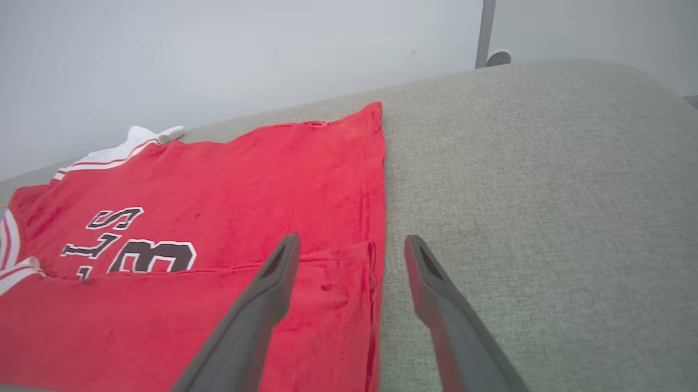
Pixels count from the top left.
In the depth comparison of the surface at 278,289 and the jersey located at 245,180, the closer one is the surface at 278,289.
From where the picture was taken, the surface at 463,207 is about nineteen centimetres away.
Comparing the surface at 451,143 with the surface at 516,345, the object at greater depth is the surface at 451,143.
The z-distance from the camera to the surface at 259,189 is twenty-four centimetres.
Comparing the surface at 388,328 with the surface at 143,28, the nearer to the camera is the surface at 388,328.
